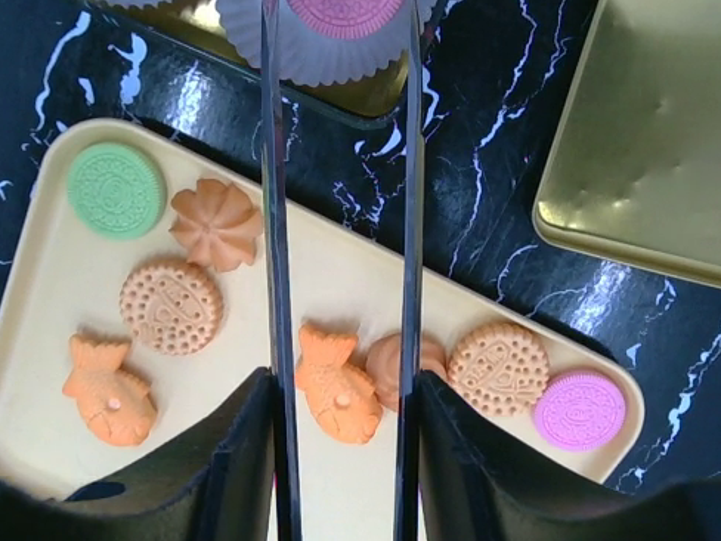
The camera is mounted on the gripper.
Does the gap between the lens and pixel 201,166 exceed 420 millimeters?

no

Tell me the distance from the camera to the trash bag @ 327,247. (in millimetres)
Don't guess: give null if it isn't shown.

null

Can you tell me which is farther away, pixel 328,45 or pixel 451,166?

Pixel 451,166 lies farther out.

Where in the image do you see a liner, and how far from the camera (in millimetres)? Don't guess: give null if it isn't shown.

318,55, 218 millimeters

